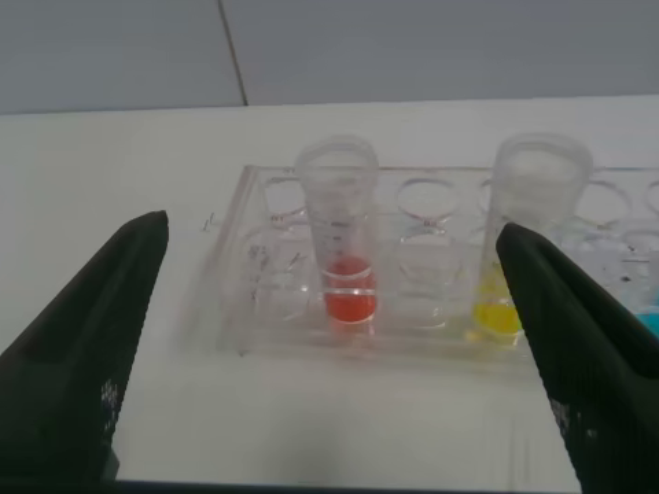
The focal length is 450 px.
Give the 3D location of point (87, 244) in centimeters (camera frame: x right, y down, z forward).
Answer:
(-18.8, -0.2, 33.0)

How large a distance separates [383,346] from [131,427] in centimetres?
14.6

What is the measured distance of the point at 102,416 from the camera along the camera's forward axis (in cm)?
7.7

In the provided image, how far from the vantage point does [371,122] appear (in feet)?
1.321

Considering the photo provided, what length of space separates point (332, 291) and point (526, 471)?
0.122 metres

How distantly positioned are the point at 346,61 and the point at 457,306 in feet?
0.792

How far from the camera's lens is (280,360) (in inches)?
10.00

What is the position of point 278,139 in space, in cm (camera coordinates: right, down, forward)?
(-4.7, -9.6, 39.7)

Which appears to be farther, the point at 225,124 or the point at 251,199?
the point at 225,124

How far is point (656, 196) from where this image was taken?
1.037ft

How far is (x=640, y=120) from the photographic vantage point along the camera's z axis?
36.7 cm

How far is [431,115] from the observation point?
0.399m

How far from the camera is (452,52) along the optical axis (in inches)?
14.68

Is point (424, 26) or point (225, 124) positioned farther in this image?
point (225, 124)

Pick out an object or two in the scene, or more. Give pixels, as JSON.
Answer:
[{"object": "clear rack", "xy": [271, 295]}]

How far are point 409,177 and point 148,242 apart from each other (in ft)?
0.895

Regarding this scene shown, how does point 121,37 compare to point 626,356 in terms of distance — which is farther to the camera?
point 121,37

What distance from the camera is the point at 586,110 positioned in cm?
38.1
